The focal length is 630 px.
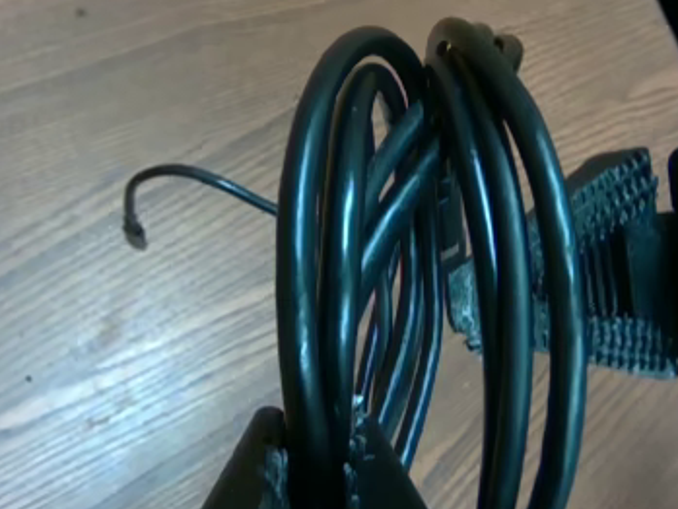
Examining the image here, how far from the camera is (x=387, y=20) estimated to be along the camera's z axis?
598 millimetres

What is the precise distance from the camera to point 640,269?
17.3 cm

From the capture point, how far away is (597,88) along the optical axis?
656 mm

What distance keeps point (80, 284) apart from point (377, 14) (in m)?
0.37

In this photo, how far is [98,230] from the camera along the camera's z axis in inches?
16.96

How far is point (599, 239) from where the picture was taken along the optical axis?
0.17 metres

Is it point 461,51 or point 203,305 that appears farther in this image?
point 203,305

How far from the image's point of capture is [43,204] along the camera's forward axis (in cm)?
42.5

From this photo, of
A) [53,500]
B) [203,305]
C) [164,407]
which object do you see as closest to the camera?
[53,500]

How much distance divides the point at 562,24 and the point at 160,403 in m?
0.57

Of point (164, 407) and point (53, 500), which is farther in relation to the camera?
point (164, 407)

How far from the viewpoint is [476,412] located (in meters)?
0.47

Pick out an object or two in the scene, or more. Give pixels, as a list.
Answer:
- cords (424, 259)

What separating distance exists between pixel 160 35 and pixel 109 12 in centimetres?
4.4

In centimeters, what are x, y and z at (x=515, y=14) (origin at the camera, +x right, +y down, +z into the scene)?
(18.8, -25.7, 66.3)

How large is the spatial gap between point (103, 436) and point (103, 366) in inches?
1.68

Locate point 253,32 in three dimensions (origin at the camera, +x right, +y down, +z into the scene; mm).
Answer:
(-75, -195, 541)

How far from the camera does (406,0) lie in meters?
0.62
